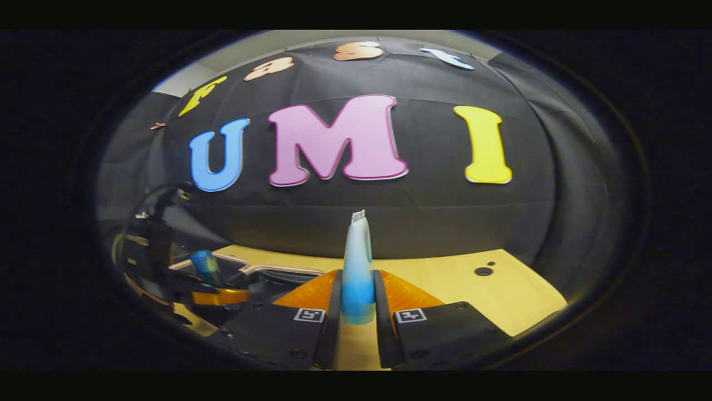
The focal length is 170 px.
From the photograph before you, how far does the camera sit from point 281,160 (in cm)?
39.6

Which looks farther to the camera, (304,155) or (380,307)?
(304,155)

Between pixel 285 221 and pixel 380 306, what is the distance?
449 mm

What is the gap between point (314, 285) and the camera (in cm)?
10.8

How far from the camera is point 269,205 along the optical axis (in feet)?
1.507

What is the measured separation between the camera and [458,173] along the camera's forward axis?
0.356 meters

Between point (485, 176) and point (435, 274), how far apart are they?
33.0cm

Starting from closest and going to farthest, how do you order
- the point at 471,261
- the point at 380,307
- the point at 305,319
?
1. the point at 305,319
2. the point at 380,307
3. the point at 471,261

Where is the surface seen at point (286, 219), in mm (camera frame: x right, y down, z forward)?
(-204, 17, 465)

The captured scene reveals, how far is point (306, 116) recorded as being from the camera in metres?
0.349

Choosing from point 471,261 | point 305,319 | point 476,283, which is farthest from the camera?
point 471,261

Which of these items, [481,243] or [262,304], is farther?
[481,243]

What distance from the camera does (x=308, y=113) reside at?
13.61 inches

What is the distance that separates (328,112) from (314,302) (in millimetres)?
437

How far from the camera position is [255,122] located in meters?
0.377

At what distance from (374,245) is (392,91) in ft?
1.596

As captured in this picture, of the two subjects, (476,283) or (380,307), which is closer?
(380,307)

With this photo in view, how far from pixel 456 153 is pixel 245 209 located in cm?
67.6

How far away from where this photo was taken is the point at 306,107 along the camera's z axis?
1.115 ft

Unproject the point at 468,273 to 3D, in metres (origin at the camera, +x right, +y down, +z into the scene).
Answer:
(0.288, 0.172, 0.328)

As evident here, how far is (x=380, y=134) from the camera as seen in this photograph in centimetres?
34.8

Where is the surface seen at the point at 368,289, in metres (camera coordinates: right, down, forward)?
(0.009, 0.063, 0.112)

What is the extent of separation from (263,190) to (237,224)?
0.775 ft
